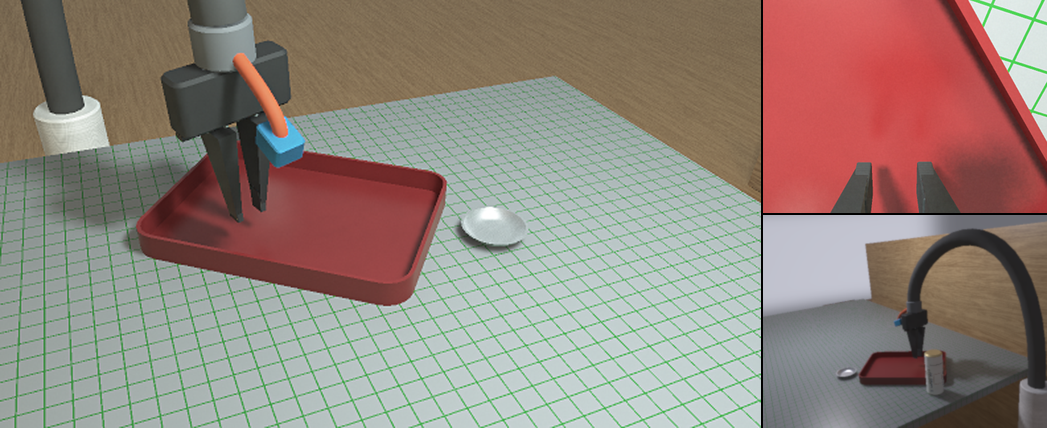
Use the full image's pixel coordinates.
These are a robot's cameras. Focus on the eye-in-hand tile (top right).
The camera sees the tray at <850, 97> at a depth of 15.0 centimetres.
From the viewpoint of this photo, the spot at <1044, 54> is 14.4 centimetres away.
In camera coordinates, the spot at <922, 47> has a depth of 14.0 centimetres.
From where the picture was taken, the spot at <832, 109> is about 15.3 centimetres away.
The estimated depth of the spot at <966, 92> from the camera is 14.8 centimetres.
The scene depth at the spot at <947, 181> is 16.9 centimetres.
The camera sees the spot at <1030, 175> at a depth of 16.6 centimetres.
